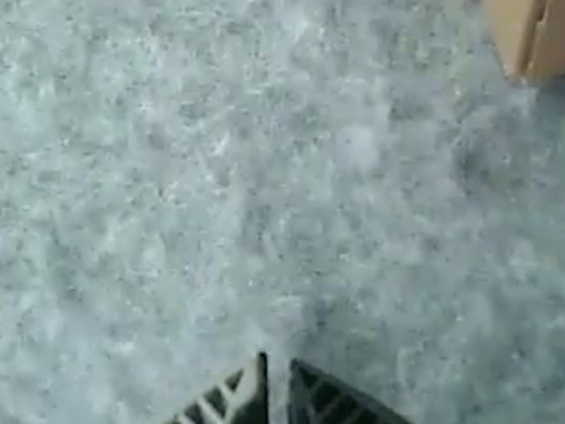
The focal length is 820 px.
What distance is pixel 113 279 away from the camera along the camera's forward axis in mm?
168

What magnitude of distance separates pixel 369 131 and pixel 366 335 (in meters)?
0.042

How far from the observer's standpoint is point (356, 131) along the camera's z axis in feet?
0.551

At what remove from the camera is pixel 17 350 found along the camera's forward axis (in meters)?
0.167

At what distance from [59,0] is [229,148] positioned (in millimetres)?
55

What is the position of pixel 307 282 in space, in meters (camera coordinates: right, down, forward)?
(0.005, 0.014, 0.159)

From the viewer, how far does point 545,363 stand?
14.5 centimetres

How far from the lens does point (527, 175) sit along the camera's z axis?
158mm

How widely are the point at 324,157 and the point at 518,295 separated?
48 mm

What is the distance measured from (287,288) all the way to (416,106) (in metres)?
0.046

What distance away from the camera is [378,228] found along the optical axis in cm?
16.0

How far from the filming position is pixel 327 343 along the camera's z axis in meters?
0.155

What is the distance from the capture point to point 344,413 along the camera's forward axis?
0.120m

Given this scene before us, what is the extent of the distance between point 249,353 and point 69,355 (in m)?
0.036

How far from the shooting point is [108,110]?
0.594ft

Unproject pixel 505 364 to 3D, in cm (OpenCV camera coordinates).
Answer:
(4.1, 2.8, 14.7)

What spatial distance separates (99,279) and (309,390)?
61 millimetres

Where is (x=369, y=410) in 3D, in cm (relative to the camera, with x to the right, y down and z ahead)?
(1.3, 2.9, 11.7)
